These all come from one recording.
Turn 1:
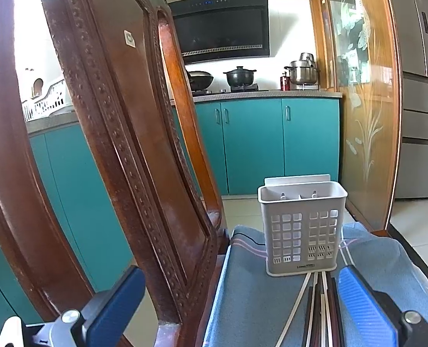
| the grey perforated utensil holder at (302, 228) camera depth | 35 cm |
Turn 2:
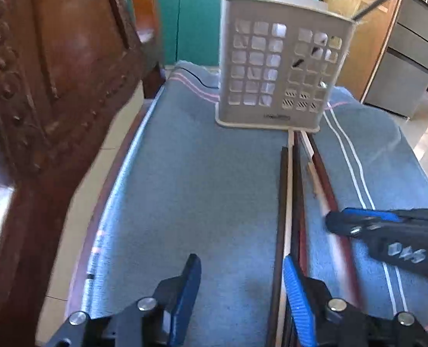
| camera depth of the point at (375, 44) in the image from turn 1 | 86 cm |
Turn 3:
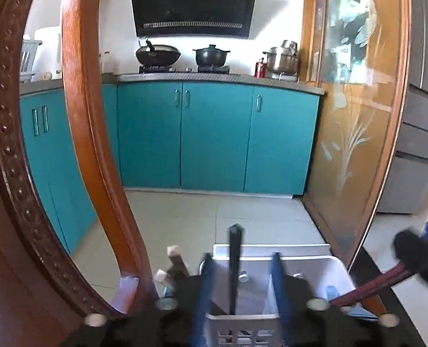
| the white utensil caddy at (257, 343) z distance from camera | 17 cm |
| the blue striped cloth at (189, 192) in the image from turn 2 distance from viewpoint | 20 cm |
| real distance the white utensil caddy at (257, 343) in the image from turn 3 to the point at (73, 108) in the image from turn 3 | 27 cm |
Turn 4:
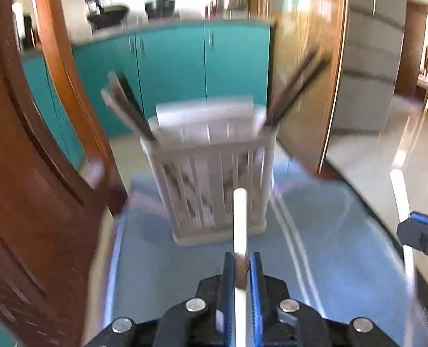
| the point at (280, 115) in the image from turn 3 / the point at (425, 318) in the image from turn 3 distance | 139 cm |
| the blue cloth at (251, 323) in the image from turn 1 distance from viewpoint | 29 cm |
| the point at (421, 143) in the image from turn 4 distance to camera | 178 cm |
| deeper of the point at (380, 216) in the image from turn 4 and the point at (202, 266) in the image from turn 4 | the point at (380, 216) in the image from turn 4 |
